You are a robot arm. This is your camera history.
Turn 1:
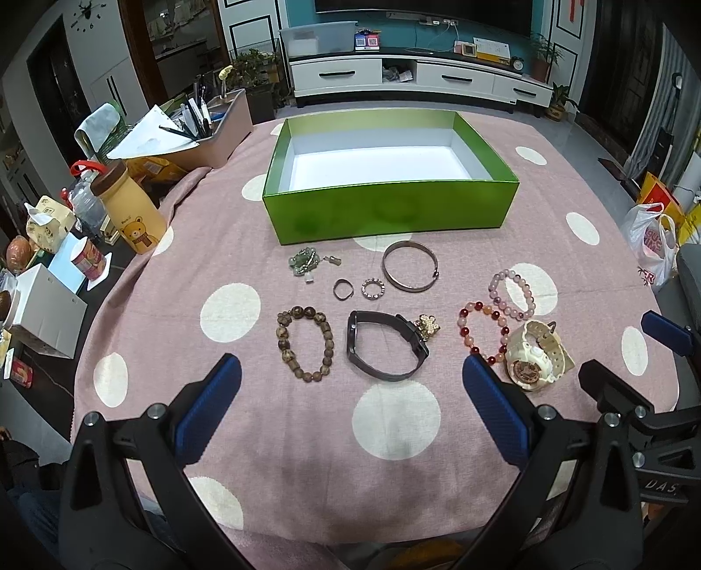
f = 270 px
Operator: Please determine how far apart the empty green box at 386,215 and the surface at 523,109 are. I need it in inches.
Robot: 96.4
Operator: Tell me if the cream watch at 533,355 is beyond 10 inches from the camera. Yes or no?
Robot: no
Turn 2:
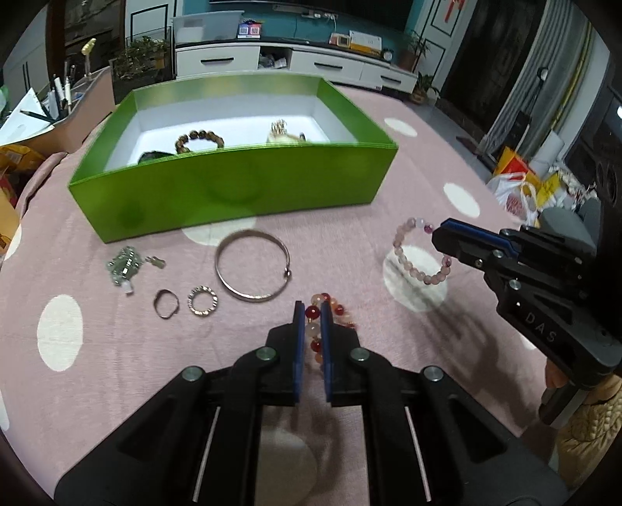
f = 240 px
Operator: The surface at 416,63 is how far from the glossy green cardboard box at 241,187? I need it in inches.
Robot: 103.8
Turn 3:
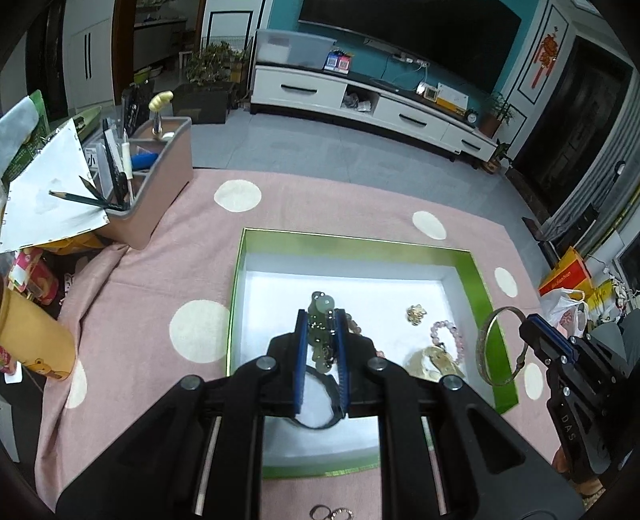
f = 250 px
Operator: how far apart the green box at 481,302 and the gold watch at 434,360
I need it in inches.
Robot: 3.6
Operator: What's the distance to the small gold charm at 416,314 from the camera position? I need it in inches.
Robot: 11.1
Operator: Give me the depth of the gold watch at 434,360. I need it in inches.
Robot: 9.8
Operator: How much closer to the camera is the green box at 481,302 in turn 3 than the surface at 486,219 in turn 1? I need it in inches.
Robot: 1.6
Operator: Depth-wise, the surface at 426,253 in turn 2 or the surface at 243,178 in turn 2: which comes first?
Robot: surface at 243,178 in turn 2
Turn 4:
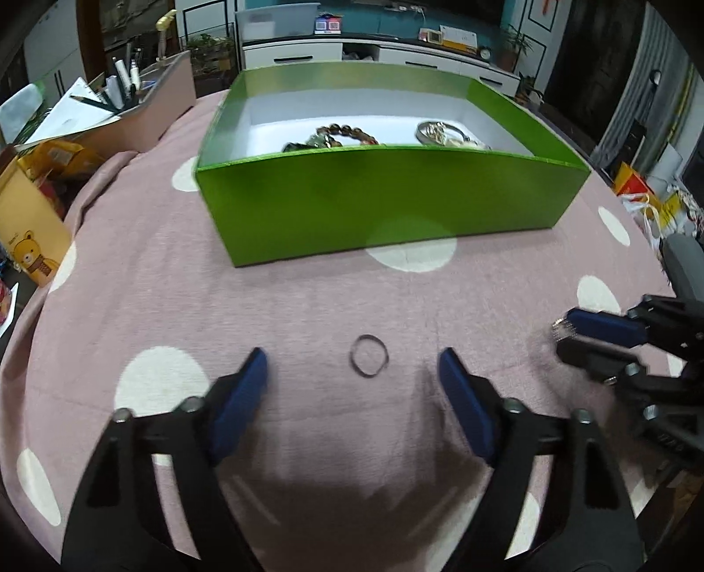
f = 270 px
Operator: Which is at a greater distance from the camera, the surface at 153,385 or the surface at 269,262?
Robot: surface at 269,262
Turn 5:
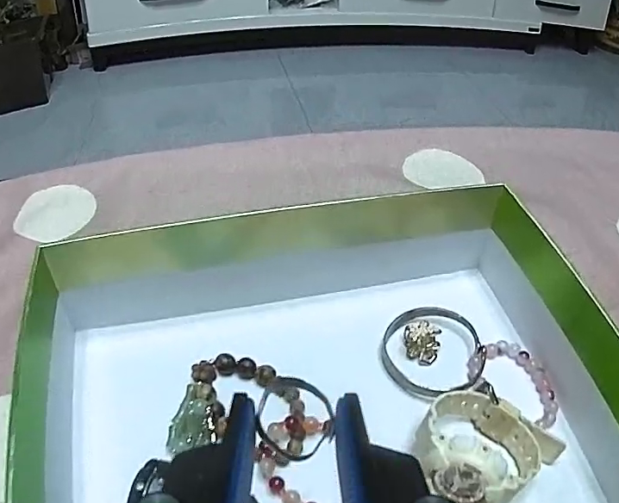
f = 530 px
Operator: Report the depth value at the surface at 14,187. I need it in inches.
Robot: 16.5
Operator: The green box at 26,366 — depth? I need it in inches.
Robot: 8.3
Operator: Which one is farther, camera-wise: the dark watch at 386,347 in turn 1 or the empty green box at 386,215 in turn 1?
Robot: empty green box
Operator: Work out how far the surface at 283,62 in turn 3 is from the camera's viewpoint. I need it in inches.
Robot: 47.4
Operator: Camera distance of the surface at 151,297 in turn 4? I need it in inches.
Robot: 5.6
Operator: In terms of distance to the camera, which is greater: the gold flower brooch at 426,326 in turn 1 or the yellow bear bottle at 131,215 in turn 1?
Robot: yellow bear bottle
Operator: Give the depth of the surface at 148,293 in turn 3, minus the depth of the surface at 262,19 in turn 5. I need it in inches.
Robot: -56.4
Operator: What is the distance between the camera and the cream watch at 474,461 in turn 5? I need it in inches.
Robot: 8.4
